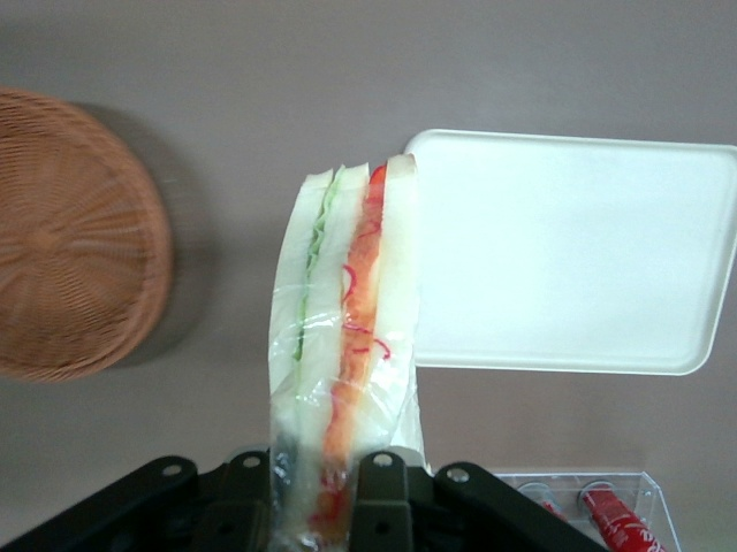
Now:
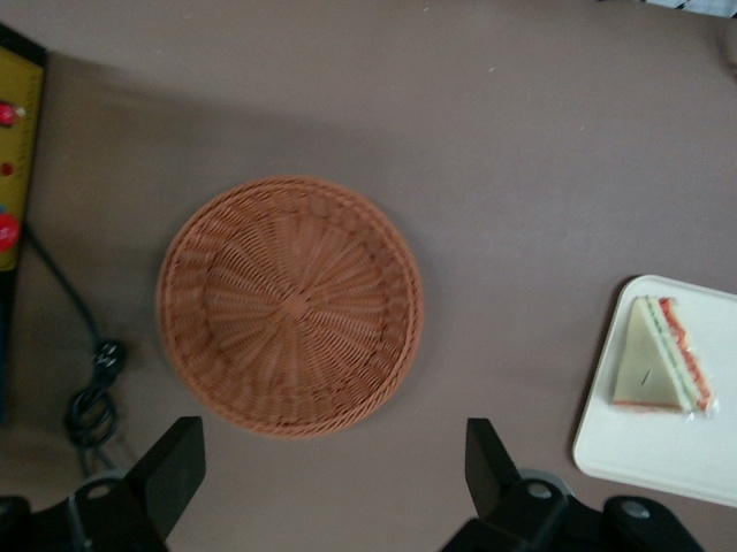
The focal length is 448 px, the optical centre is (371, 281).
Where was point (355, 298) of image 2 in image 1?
[106, 219]
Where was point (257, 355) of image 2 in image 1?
[23, 300]
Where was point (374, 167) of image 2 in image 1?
[89, 64]
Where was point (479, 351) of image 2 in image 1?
[264, 255]
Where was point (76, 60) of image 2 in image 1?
out of view
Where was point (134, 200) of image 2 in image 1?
out of view
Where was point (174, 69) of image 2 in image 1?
out of view
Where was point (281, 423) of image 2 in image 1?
[53, 366]
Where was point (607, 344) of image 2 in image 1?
hidden
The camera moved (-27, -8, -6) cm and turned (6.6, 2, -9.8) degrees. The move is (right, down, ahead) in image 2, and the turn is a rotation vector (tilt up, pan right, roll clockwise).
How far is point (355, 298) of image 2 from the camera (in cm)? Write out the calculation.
In image 1: (106, 219)
Lens distortion: small
Corrected for the turn = (106, 219) rotated by (-6.6, -2, 9.8) degrees = (99, 224)
Disparity in x = 99 - 355 = -256 px
Pixels from centre = 99 - 371 = -272 px
Depth = (focal length * move right - pixels from centre * move ahead) / disparity = (448 * (-27) - (-272) * (-6)) / (-256) = (-12096 - 1632) / (-256) = -13728 / (-256) = 53.6 cm
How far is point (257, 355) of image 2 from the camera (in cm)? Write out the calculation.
In image 1: (23, 300)
Lens distortion: small
Corrected for the turn = (23, 300) rotated by (-6.6, -2, 9.8) degrees = (-7, 290)
Disparity in x = -7 - 257 = -264 px
Pixels from centre = -7 - 371 = -378 px
Depth = (focal length * move right - pixels from centre * move ahead) / disparity = (448 * (-27) - (-378) * (-6)) / (-264) = (-12096 - 2268) / (-264) = -14364 / (-264) = 54.4 cm
